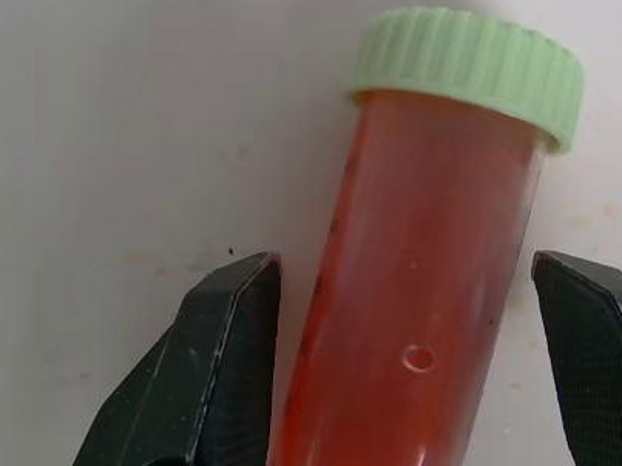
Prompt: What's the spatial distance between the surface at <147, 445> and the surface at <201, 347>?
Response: 0.014 m

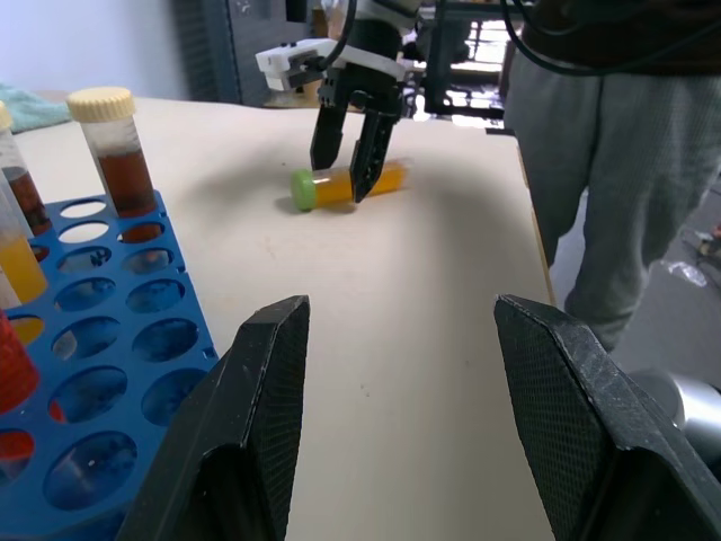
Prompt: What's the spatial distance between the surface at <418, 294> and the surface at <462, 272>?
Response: 0.044 m

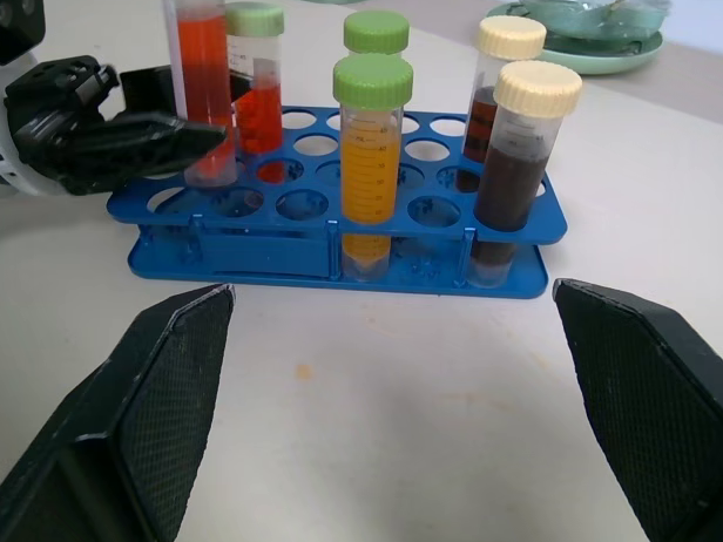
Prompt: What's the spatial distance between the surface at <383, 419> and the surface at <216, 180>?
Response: 0.153 m

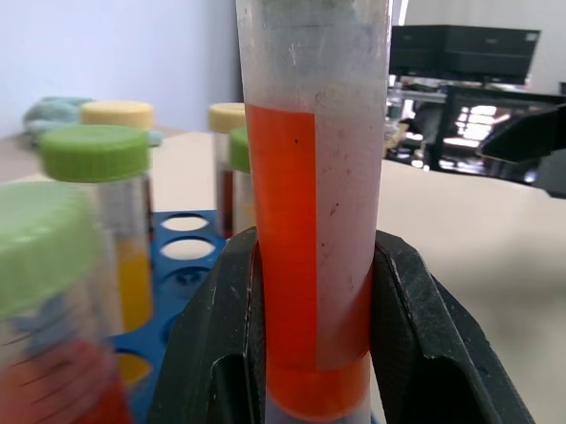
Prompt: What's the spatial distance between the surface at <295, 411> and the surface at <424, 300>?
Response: 0.044 m

